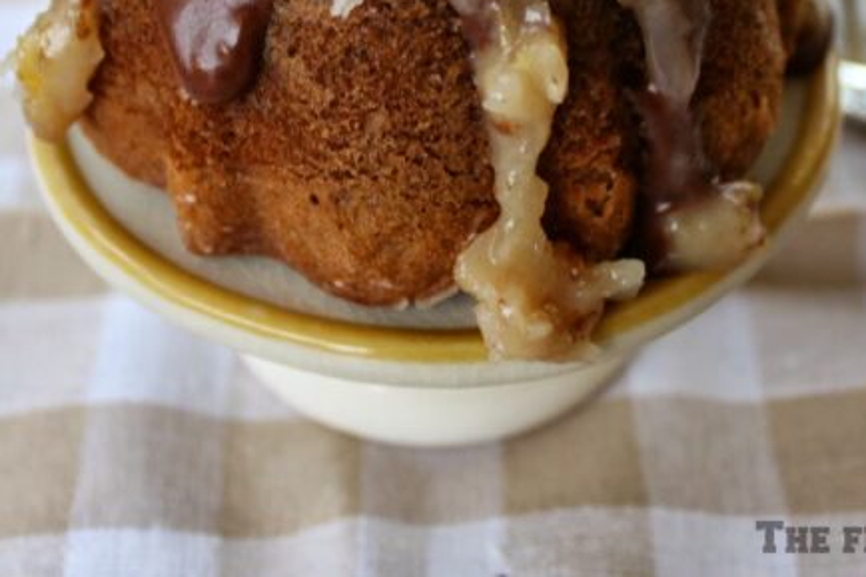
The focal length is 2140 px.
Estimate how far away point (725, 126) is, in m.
0.286
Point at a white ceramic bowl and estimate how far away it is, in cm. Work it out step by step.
Position in the image: (414, 342)
Edges: (108, 282), (767, 258)
Apparent size = sqrt((767 - 108)^2 + (282 - 258)^2) = 659 px
True size ≈ 8.8 cm
Depth = focal length * true size / apparent size = 2140 * 8.8 / 659 = 28.6 cm
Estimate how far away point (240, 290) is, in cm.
28.4
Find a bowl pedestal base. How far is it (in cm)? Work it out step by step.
Position in the image: (432, 404)
Edges: (252, 372), (595, 392)
Apparent size = sqrt((595 - 252)^2 + (392 - 372)^2) = 344 px
True size ≈ 4.9 cm
Depth = focal length * true size / apparent size = 2140 * 4.9 / 344 = 30.5 cm
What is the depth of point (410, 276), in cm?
27.6
